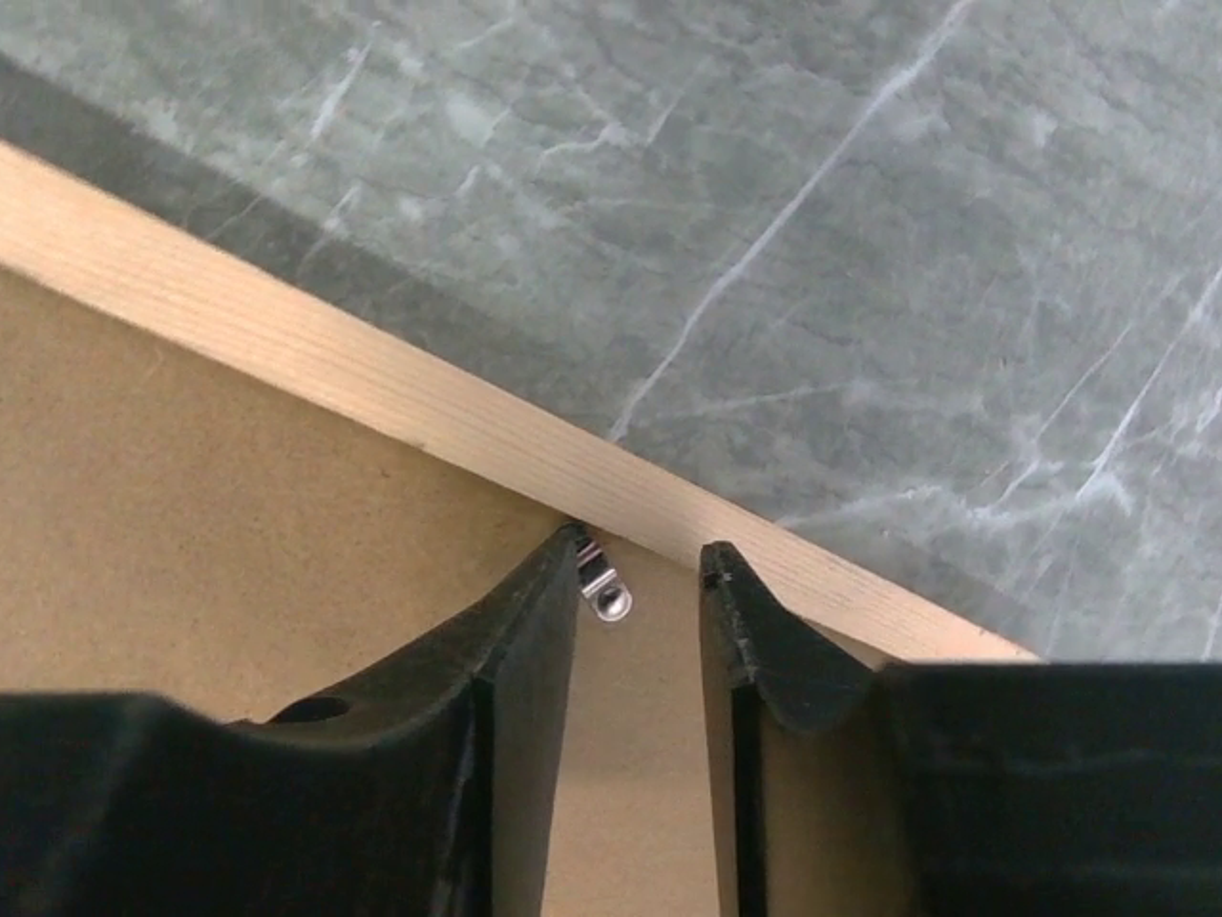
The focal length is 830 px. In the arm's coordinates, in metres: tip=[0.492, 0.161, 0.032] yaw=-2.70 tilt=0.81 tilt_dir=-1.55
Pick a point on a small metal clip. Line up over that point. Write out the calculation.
Small metal clip: pixel (604, 587)
Spot straight below the gripper: (611, 539)
Error right in the image: about -0.002 m
Error up in the image: about -0.010 m
Image right, in the arm's axes = (cos(yaw), sin(yaw)) = (cos(-2.70), sin(-2.70)) = (-0.904, -0.427)
Image up, in the arm's axes = (-sin(yaw), cos(yaw)) = (0.427, -0.904)
Move = error right * image right + error up * image up = -0.002 * (-0.904, -0.427) + (-0.010) * (0.427, -0.904) = (-0.002, 0.010) m
Target = tip + move = (0.492, 0.161) + (-0.002, 0.010) = (0.490, 0.171) m
Length of the move = sqrt((-0.002)^2 + 0.010^2) = 0.010 m
Lined up already (within 0.02 m)? 0.010 < 0.02, so yes
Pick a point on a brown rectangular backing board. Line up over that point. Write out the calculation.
Brown rectangular backing board: pixel (130, 526)
Spot straight below the gripper: (611, 539)
Error right in the image: about -0.081 m
Error up in the image: about 0.009 m
Image right, in the arm's axes = (cos(yaw), sin(yaw)) = (cos(-2.70), sin(-2.70)) = (-0.904, -0.427)
Image up, in the arm's axes = (-sin(yaw), cos(yaw)) = (0.427, -0.904)
Move = error right * image right + error up * image up = -0.081 * (-0.904, -0.427) + 0.009 * (0.427, -0.904) = (0.077, 0.026) m
Target = tip + move = (0.492, 0.161) + (0.077, 0.026) = (0.569, 0.187) m
Length of the move = sqrt(0.077^2 + 0.026^2) = 0.081 m
Lined up already (within 0.02 m)? 0.081 >= 0.02, so no
